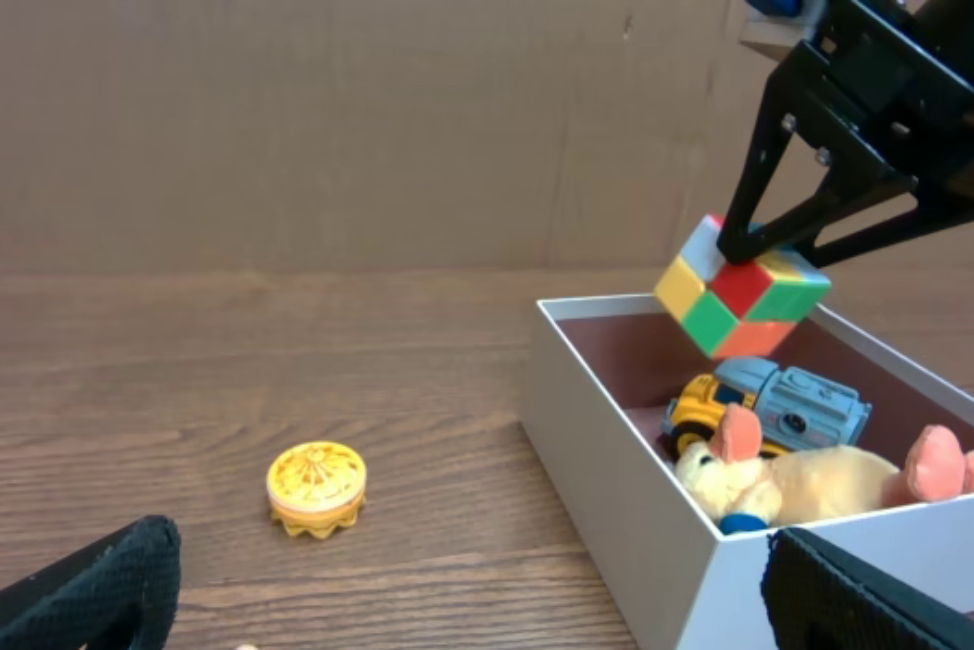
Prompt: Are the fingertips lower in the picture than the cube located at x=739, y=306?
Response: yes

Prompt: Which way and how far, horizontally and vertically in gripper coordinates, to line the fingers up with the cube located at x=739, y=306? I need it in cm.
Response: right by 12.3 cm, then down by 3.8 cm

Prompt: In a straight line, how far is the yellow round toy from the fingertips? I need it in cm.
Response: 23.7 cm

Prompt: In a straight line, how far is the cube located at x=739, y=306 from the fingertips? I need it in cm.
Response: 22.7 cm

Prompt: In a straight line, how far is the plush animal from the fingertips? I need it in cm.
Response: 25.8 cm

